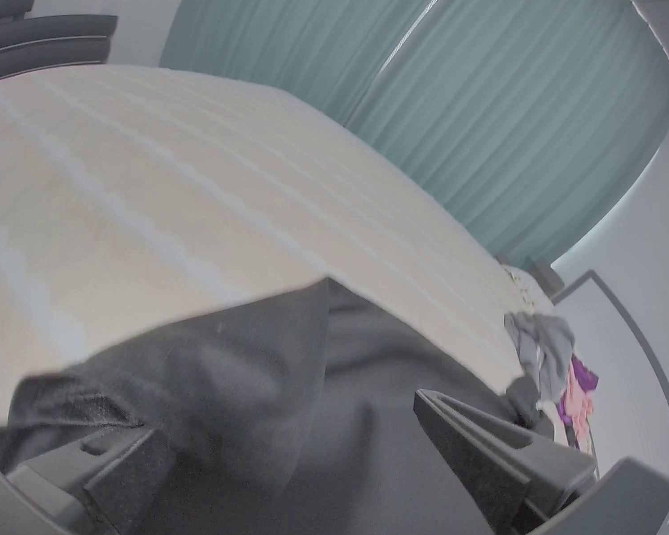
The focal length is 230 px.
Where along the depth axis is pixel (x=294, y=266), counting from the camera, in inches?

About 6.9 inches.

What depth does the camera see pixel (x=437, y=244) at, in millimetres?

About 483 millimetres.

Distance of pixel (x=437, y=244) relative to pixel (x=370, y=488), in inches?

About 18.5 inches.

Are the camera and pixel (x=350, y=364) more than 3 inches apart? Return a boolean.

True

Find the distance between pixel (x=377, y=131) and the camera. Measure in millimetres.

About 1280 millimetres.

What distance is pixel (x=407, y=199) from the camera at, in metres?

About 0.616 metres.

